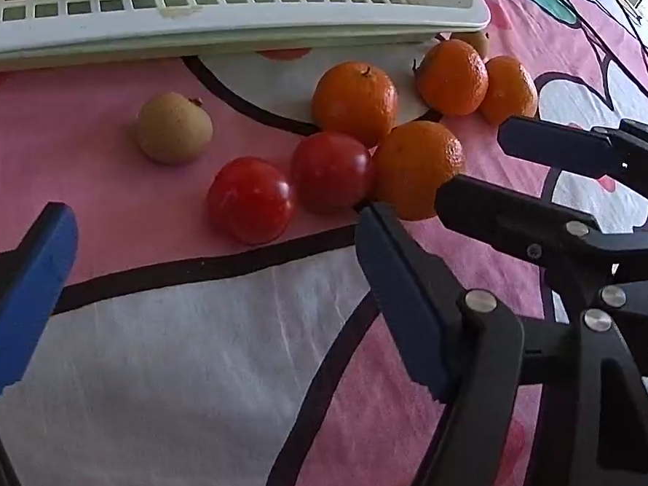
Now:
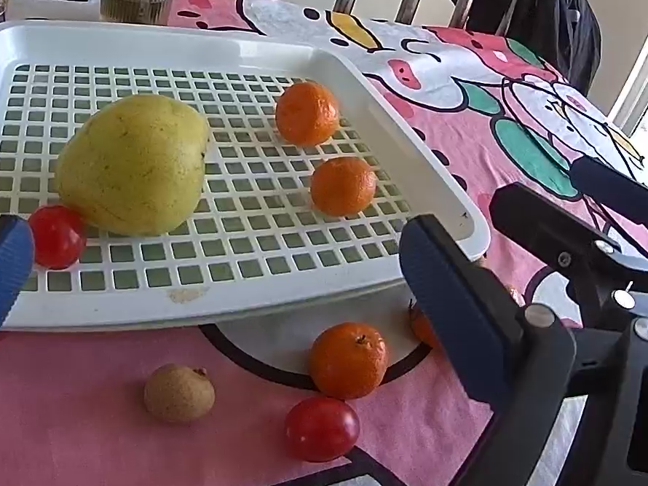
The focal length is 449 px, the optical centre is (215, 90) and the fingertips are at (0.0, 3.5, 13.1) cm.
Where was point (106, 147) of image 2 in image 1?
out of view
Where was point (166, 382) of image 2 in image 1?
[159, 111]
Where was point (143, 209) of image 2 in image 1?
out of view
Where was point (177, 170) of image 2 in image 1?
out of view
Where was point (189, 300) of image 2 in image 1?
[180, 16]
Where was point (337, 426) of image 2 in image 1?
[348, 164]
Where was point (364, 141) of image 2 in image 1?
out of view
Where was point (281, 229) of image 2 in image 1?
out of view
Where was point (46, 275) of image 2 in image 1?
[34, 7]
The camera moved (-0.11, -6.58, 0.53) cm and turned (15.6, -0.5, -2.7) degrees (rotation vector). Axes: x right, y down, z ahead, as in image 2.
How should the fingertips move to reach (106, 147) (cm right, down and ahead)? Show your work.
Same point in image 1: out of view, so can't triangulate
Estimated depth ≈ 18.4 cm
Right of the camera = (x - centre x) * depth / focal length = (106 - 215) * 18.4 / 449 = -4.5 cm
Down from the camera = (y - centre y) * depth / focal length = (147 - 90) * 18.4 / 449 = 2.3 cm
From the fingertips = (right, down, depth) - fingertips = (-4.5, 2.3, 18.4) - (0.0, 3.5, 13.1) = (-4.5, -1.2, 5.3) cm
Would closing now pinch that exact spot? no
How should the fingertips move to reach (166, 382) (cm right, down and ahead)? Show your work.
Same point in image 1: (159, 111)
Lens distortion: too large to triangulate
Estimated depth ≈ 14.7 cm
Right of the camera ≈ -1.9 cm
Down from the camera ≈ 11.4 cm
From the fingertips = (right, down, depth) - fingertips = (-1.9, 11.4, 14.7) - (0.0, 3.5, 13.1) = (-1.9, 7.9, 1.6) cm
Would closing now pinch that exact spot? no
